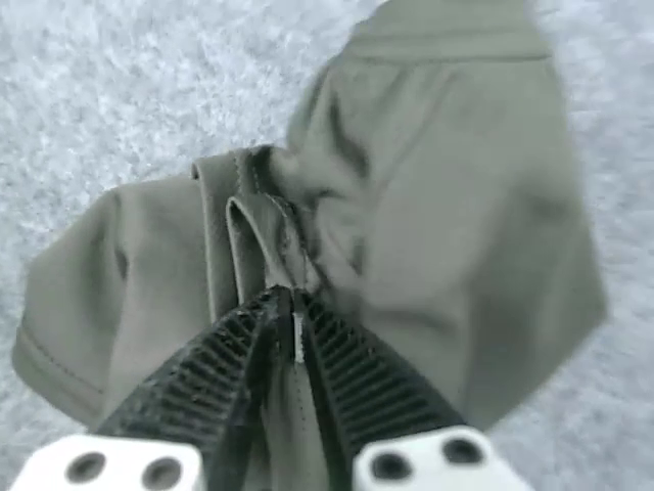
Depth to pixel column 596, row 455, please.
~16.8 cm
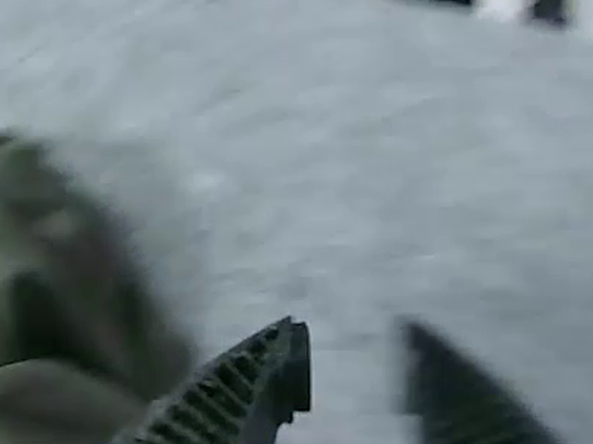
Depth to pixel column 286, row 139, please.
~27.8 cm
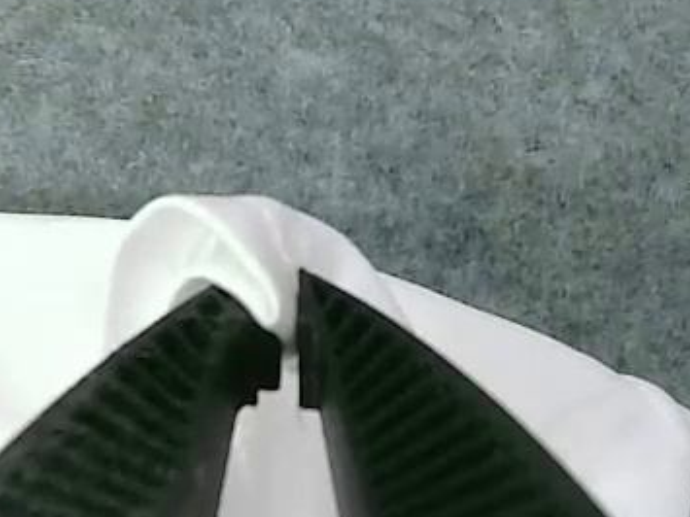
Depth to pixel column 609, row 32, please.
~20.8 cm
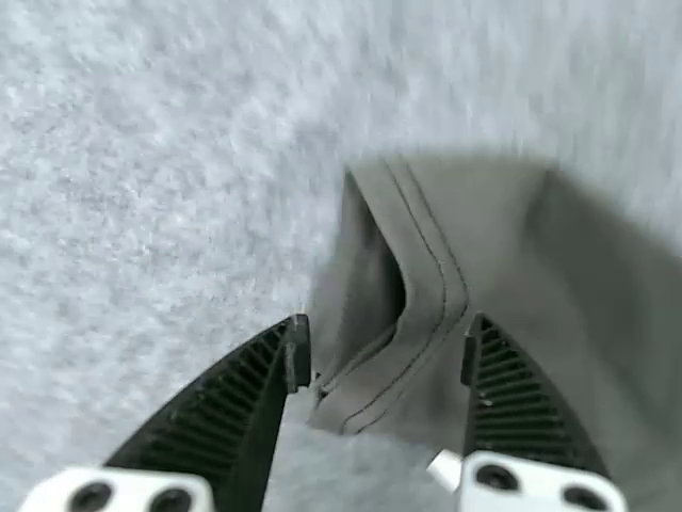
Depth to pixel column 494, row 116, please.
~16.8 cm
